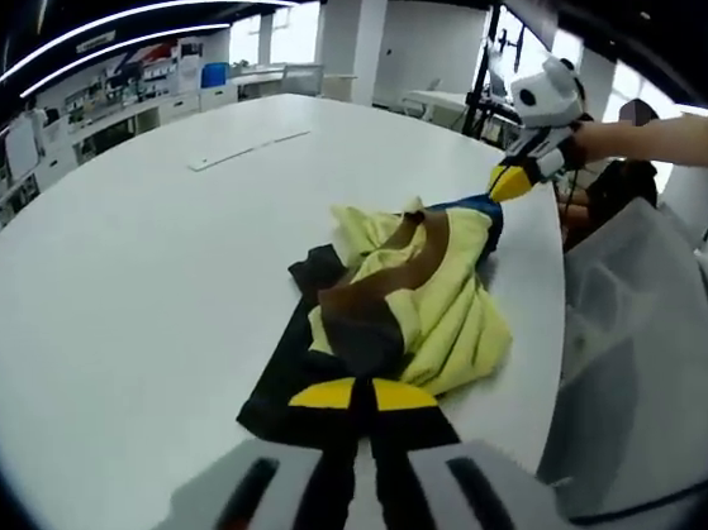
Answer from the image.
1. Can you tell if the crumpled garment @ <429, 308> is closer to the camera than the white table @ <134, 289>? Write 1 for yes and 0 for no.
1
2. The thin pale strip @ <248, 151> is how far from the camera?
46 cm
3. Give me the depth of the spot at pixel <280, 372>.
16 cm
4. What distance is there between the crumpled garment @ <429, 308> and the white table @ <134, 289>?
28 cm
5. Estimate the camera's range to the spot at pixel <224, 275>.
23 cm
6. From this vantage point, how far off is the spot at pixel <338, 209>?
28 cm
